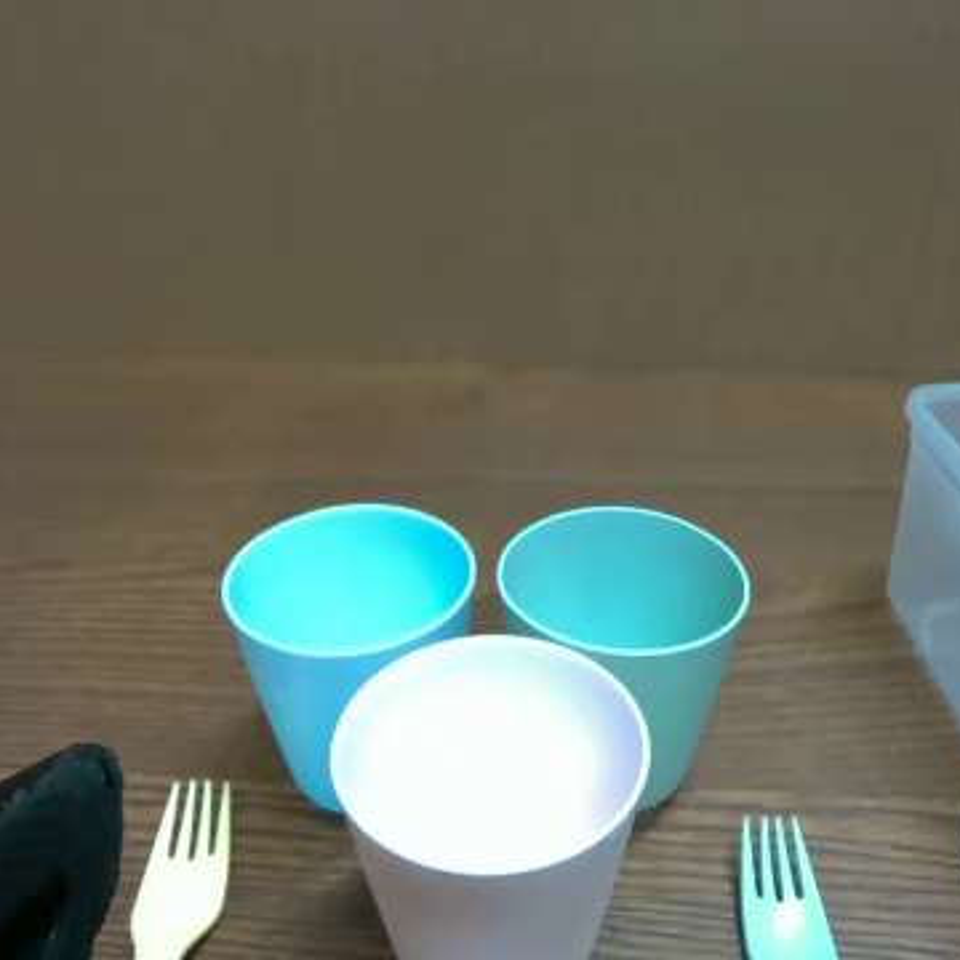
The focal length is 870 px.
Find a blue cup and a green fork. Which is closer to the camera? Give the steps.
Blue cup: pixel (350, 582), depth ≈ 30.2 cm
Green fork: pixel (782, 918), depth ≈ 25.7 cm
Compare the depths: 25.7 < 30.2
Closer to the camera: green fork
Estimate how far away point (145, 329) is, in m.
0.607
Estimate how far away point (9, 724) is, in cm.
32.1
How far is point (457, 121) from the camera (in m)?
0.530
